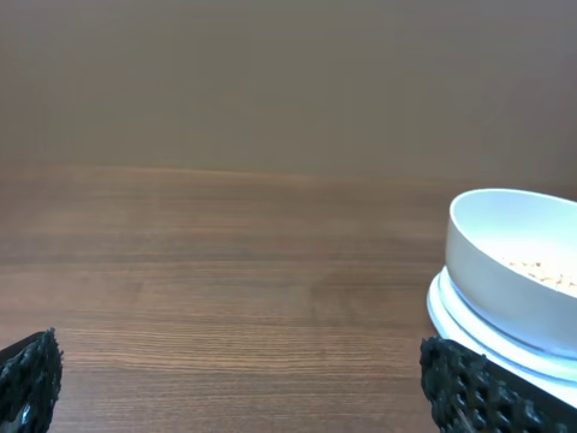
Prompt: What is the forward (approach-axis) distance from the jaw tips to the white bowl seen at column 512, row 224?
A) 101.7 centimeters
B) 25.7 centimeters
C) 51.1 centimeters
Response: B

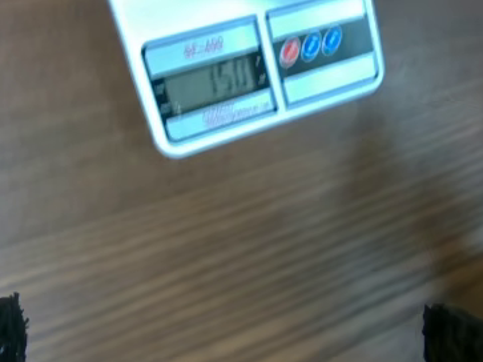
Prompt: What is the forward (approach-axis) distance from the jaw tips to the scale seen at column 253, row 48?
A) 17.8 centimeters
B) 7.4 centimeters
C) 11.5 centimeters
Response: A

